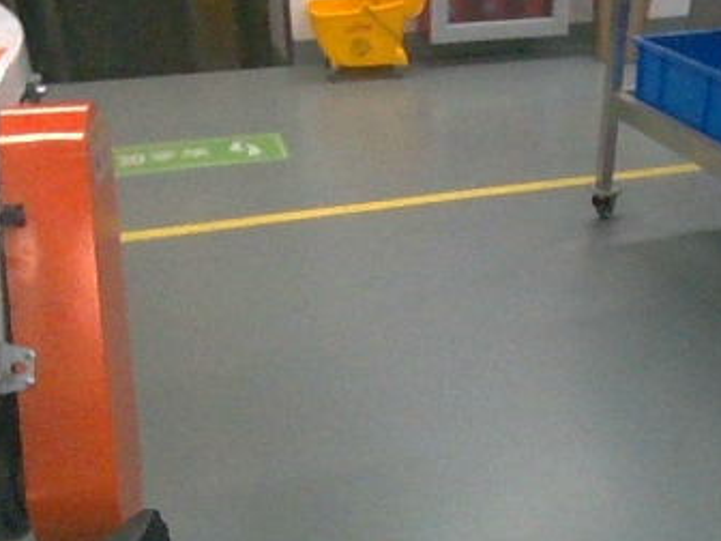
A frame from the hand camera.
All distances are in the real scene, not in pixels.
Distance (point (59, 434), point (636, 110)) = 182.7 centimeters
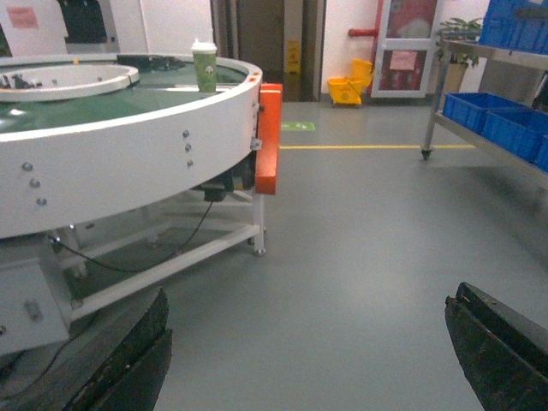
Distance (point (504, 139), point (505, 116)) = 30.8 centimeters
